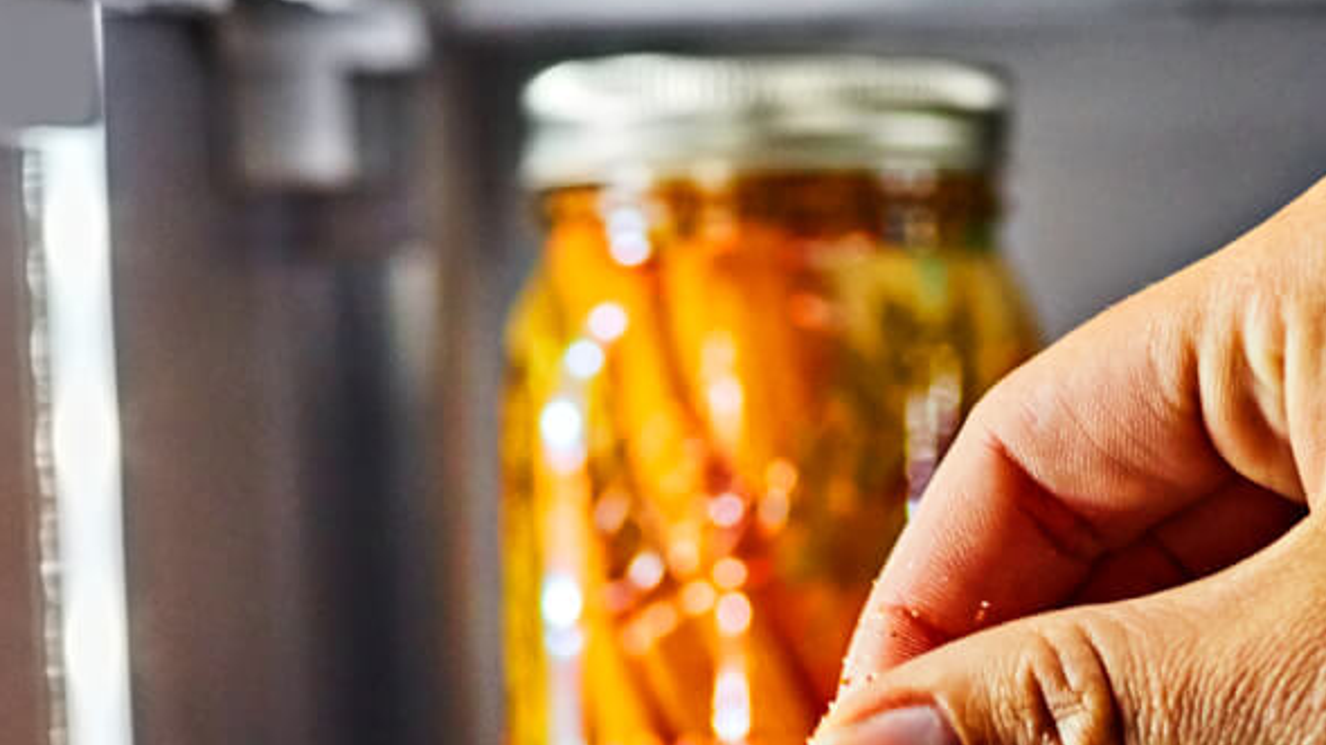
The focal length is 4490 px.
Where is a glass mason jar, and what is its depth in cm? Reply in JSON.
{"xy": [730, 471], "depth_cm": 70.2}
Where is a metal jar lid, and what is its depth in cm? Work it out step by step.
Position in the image: (755, 113)
Edge pixels: (527, 118), (1002, 113)
Size in pixels = sqrt((1002 - 527)**2 + (118 - 113)**2) = 475 px
True size ~ 7.3 cm
Distance = focal length * true size / size in pixels = 4490 * 7.3 / 475 = 69.0 cm
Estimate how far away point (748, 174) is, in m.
0.69
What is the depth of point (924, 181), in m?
0.70
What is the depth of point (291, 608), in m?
0.83
